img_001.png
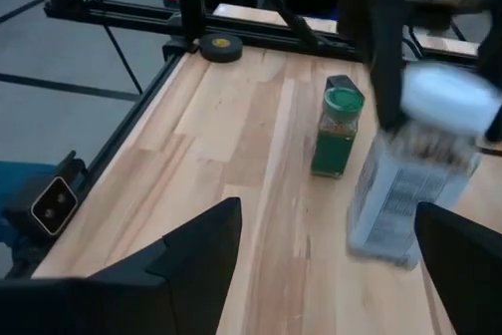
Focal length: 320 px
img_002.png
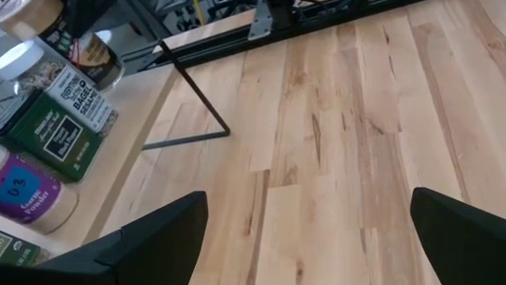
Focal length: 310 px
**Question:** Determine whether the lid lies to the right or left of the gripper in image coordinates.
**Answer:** Left

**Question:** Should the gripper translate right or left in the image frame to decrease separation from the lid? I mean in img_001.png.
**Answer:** Right

